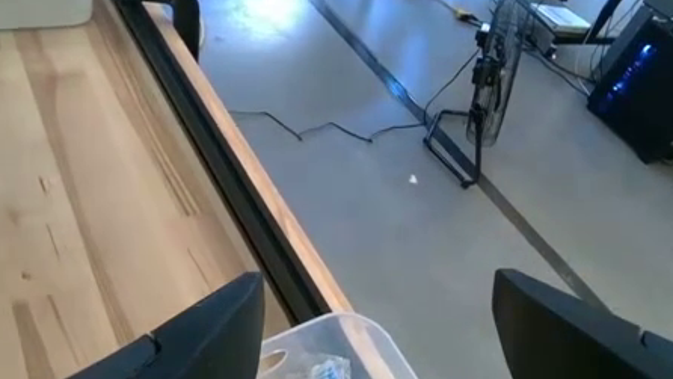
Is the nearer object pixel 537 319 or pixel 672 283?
pixel 537 319

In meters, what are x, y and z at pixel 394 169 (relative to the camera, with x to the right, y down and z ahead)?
(0.214, -0.071, 1.791)

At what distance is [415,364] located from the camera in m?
1.273

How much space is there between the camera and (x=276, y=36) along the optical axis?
87.43 inches

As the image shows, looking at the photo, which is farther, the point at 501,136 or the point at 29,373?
the point at 501,136

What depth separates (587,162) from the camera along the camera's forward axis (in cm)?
220.4

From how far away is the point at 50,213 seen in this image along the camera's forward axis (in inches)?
12.41

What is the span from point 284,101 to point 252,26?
542mm

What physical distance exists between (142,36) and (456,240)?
134.5cm

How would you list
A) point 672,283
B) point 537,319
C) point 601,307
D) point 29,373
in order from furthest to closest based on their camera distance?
point 672,283
point 601,307
point 29,373
point 537,319

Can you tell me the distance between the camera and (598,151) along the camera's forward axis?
229.5 centimetres

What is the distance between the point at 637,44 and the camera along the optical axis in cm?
234.4

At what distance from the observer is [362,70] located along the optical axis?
2220mm

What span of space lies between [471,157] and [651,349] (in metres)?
1.936

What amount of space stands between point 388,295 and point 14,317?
1.210m

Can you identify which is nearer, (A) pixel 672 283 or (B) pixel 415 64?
(A) pixel 672 283

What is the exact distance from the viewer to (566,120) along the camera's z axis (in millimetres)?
2414

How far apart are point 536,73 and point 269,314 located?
2723 mm

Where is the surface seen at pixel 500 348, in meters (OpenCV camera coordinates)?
(0.472, 0.457, 1.379)

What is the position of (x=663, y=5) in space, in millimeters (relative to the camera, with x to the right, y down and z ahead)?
(1575, -887, 2332)

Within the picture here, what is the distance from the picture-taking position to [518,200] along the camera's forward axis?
187.5cm

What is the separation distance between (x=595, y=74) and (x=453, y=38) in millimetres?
842

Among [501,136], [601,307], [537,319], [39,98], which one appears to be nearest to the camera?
[537,319]
